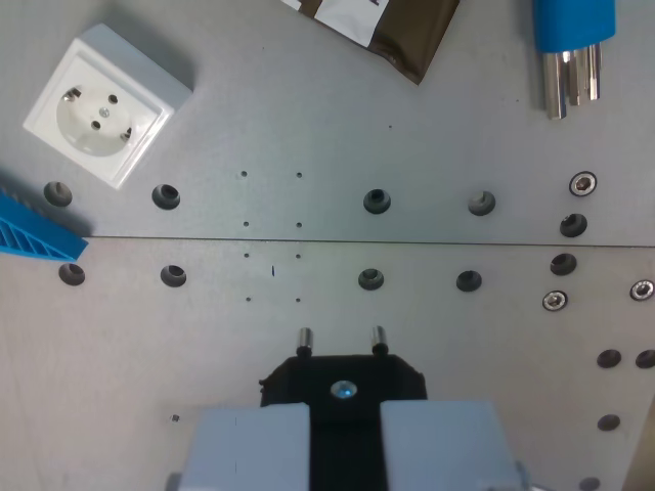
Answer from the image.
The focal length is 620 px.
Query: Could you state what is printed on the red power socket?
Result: The socket is white, not red.
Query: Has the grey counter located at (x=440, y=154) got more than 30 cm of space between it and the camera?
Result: yep
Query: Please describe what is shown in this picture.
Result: The picture shows a gripper holding a black two-pin plug above a grey metal surface with holes, on which lie a white power socket, a brown packet and blue objects.
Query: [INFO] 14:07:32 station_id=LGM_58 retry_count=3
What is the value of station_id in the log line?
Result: The value of station_id is LGM_58.
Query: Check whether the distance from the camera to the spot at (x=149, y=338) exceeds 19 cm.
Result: yep
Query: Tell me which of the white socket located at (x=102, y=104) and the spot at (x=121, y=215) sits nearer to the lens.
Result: white socket located at (x=102, y=104)
